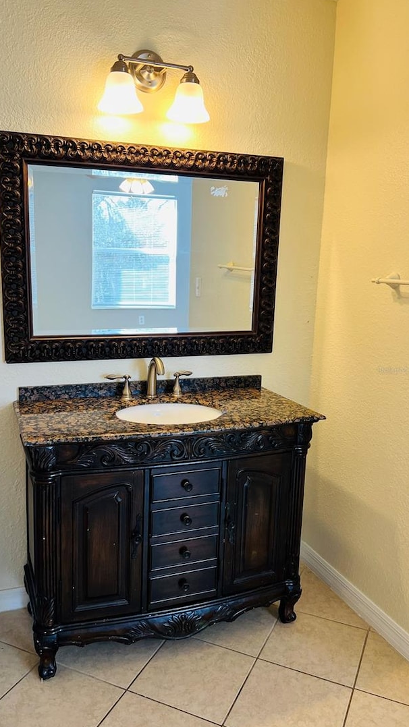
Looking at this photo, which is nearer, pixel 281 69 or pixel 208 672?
pixel 208 672

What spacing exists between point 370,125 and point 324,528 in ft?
5.64

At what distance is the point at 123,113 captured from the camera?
79.4 inches

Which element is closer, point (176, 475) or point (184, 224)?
point (176, 475)

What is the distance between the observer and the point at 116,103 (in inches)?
77.6

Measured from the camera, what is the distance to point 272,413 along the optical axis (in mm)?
2076

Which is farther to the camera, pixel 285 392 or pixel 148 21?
pixel 285 392

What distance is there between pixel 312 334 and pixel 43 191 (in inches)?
51.5

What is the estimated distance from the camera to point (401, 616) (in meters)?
2.12

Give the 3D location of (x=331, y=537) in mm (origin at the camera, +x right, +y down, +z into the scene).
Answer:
(568, 783, 2546)

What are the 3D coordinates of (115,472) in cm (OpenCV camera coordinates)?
(-29, 36, 185)

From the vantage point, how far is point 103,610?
6.30 feet

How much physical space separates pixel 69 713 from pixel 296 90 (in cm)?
244

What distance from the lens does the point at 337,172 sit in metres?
2.43

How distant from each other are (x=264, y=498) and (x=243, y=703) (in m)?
0.67

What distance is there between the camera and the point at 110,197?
214 centimetres

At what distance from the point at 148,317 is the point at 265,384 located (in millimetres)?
630

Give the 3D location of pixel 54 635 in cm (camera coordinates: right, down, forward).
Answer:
(-50, 90, 187)

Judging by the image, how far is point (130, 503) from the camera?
1888 mm

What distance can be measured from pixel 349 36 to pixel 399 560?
81.4 inches

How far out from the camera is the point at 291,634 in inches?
86.0
